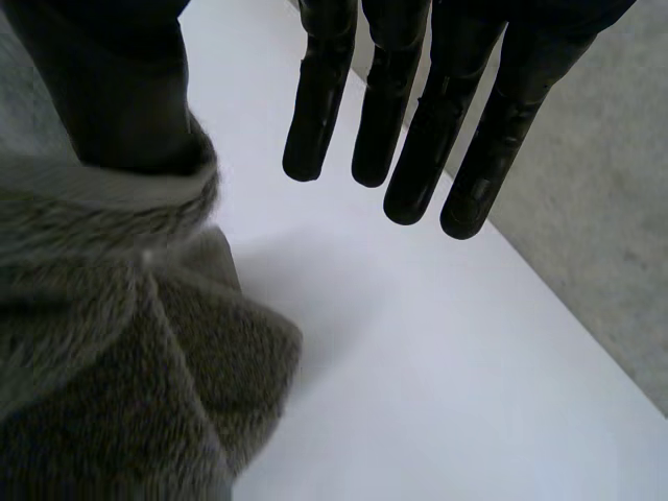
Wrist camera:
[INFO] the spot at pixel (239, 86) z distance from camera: 17.9 inches
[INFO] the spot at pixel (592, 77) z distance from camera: 19.9 inches
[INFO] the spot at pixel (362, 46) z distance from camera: 26.1 inches
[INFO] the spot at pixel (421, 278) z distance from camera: 16.1 inches
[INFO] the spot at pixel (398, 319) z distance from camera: 13.7 inches
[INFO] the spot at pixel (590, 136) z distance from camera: 20.6 inches
